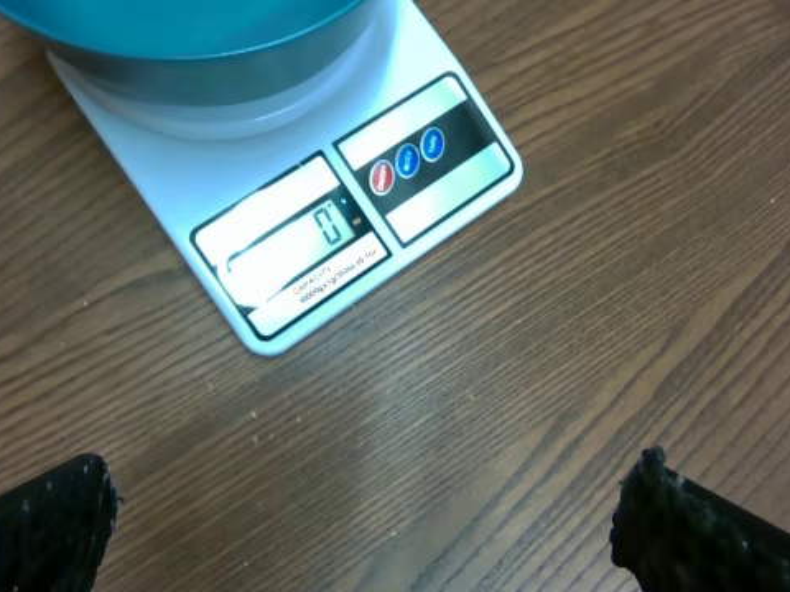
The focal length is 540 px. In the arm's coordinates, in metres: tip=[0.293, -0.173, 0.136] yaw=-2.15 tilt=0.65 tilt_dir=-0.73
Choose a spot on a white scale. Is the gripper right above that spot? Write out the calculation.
White scale: at (305, 186)
Spot straight below the gripper: (335, 432)
Offset right in the picture ≈ -0.016 m
Offset up in the picture ≈ 0.104 m
Picture right, in the arm's axes = (cos(yaw), sin(yaw)) = (cos(-2.15), sin(-2.15)) = (-0.547, -0.837)
Picture up, in the arm's axes = (-sin(yaw), cos(yaw)) = (0.837, -0.547)
Move = offset right × picture right + offset up × picture up = -0.016 × (-0.547, -0.837) + 0.104 × (0.837, -0.547) = (0.096, -0.043) m
Target = tip + move = (0.293, -0.173) + (0.096, -0.043) = (0.389, -0.216) m
Distance to move = √(0.096² + (-0.043)²) = 0.105 m
Lined up (within 0.02 m)? 0.105 ≥ 0.02, so no
